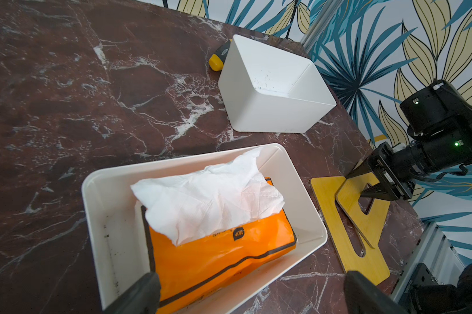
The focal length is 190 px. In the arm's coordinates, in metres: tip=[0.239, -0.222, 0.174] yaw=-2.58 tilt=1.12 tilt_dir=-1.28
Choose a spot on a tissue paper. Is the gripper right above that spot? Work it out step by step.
Tissue paper: at (208, 201)
Where the gripper would land: (200, 290)
Offset right in the picture ≈ -0.007 m, after correcting for the viewing angle (in raw pixels, the point is right of the landing spot)
Offset up in the picture ≈ 0.066 m
Picture right, in the arm's axes = (cos(yaw), sin(yaw)) = (cos(-2.58), sin(-2.58)) = (-0.846, -0.533)
Picture up, in the arm's axes = (-sin(yaw), cos(yaw)) = (0.533, -0.846)
Move = offset right * picture right + offset up * picture up = -0.007 * (-0.846, -0.533) + 0.066 * (0.533, -0.846) = (0.041, -0.052) m
Goal = tip + move = (0.239, -0.222) + (0.041, -0.052) = (0.280, -0.274) m
Distance to move = sqrt(0.041^2 + (-0.052)^2) = 0.066 m
Lined up (within 0.02 m)? 0.066 >= 0.02, so no
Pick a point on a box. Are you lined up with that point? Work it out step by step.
Box: at (116, 237)
Where the gripper would land: (200, 290)
Offset right in the picture ≈ -0.076 m
Offset up in the picture ≈ 0.049 m
Picture right, in the arm's axes = (cos(yaw), sin(yaw)) = (cos(-2.58), sin(-2.58)) = (-0.846, -0.533)
Picture up, in the arm's axes = (-sin(yaw), cos(yaw)) = (0.533, -0.846)
Move = offset right * picture right + offset up * picture up = -0.076 * (-0.846, -0.533) + 0.049 * (0.533, -0.846) = (0.090, -0.001) m
Goal = tip + move = (0.239, -0.222) + (0.090, -0.001) = (0.329, -0.223) m
Distance to move = sqrt(0.090^2 + (-0.001)^2) = 0.090 m
Lined up (within 0.02 m)? 0.090 >= 0.02, so no
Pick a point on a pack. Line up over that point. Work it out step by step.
Pack: at (215, 261)
Where the gripper would land: (200, 290)
Offset right in the picture ≈ 0.008 m
Offset up in the picture ≈ 0.021 m
Picture right, in the arm's axes = (cos(yaw), sin(yaw)) = (cos(-2.58), sin(-2.58)) = (-0.846, -0.533)
Picture up, in the arm's axes = (-sin(yaw), cos(yaw)) = (0.533, -0.846)
Move = offset right * picture right + offset up * picture up = 0.008 * (-0.846, -0.533) + 0.021 * (0.533, -0.846) = (0.004, -0.022) m
Goal = tip + move = (0.239, -0.222) + (0.004, -0.022) = (0.243, -0.244) m
Distance to move = sqrt(0.004^2 + (-0.022)^2) = 0.022 m
Lined up to begin with (within 0.02 m)? 0.022 >= 0.02, so no
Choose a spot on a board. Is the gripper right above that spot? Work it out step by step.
Board: at (362, 225)
Where the gripper would land: (200, 290)
Offset right in the picture ≈ 0.353 m
Offset up in the picture ≈ 0.125 m
Picture right, in the arm's axes = (cos(yaw), sin(yaw)) = (cos(-2.58), sin(-2.58)) = (-0.846, -0.533)
Picture up, in the arm's axes = (-sin(yaw), cos(yaw)) = (0.533, -0.846)
Move = offset right * picture right + offset up * picture up = 0.353 * (-0.846, -0.533) + 0.125 * (0.533, -0.846) = (-0.232, -0.294) m
Goal = tip + move = (0.239, -0.222) + (-0.232, -0.294) = (0.007, -0.516) m
Distance to move = sqrt((-0.232)^2 + (-0.294)^2) = 0.375 m
Lined up (within 0.02 m)? 0.375 >= 0.02, so no
